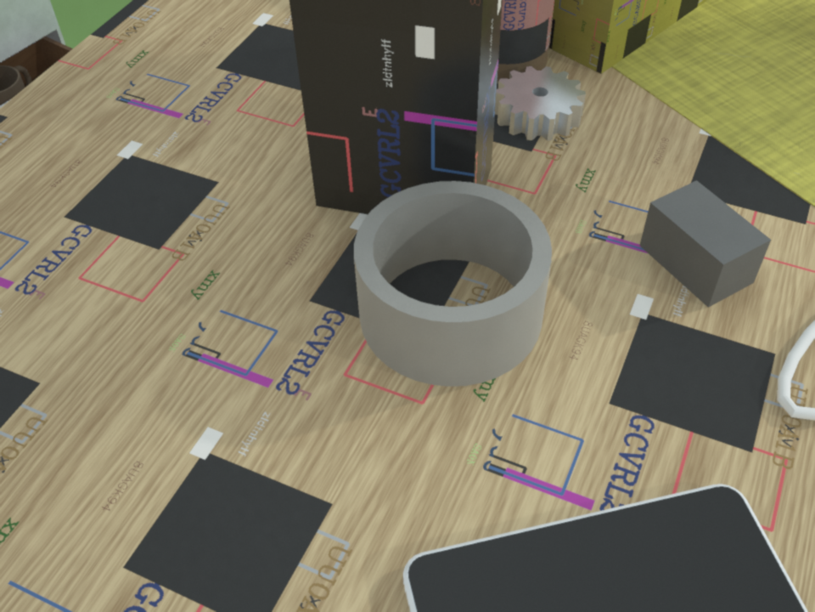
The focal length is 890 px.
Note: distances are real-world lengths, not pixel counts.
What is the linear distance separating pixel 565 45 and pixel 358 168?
20.6 centimetres

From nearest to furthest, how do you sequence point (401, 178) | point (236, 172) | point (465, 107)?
point (465, 107) → point (401, 178) → point (236, 172)

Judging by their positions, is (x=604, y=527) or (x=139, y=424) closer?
(x=604, y=527)

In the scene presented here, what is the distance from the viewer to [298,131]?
0.559 metres

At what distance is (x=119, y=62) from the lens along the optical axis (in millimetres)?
614

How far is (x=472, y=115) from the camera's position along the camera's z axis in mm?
436

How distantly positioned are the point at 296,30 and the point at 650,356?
0.234 meters

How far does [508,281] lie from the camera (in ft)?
1.546

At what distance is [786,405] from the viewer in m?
0.410

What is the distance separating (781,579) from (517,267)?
0.619 feet

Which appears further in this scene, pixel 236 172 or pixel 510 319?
pixel 236 172

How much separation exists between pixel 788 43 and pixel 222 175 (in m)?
0.395

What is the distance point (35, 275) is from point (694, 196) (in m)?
0.355

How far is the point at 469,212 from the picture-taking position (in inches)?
17.91

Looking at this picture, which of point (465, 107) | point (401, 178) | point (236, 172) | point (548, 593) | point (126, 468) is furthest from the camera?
point (236, 172)

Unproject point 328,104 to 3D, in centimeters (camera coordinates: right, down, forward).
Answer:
(-4.1, -10.3, 45.4)

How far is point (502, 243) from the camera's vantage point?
1.502ft

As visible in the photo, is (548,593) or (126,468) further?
(126,468)

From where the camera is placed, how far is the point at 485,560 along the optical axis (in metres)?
0.360

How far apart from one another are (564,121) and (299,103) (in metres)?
0.171

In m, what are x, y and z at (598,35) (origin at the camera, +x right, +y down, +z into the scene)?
(0.124, -0.176, 0.576)

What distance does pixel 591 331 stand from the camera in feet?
1.469

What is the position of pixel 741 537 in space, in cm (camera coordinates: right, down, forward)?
(13.7, 9.5, 36.4)
